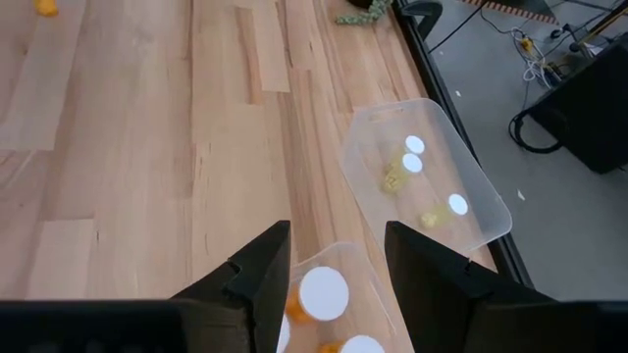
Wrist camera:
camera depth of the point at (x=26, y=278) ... 27.5 centimetres
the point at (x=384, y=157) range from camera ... 46.2 centimetres
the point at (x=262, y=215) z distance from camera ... 36.7 centimetres
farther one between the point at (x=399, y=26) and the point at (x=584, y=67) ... The point at (x=584, y=67)
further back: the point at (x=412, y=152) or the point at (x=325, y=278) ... The point at (x=412, y=152)
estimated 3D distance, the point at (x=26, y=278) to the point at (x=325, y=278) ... 26.0 centimetres
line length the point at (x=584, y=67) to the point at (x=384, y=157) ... 211.9 centimetres
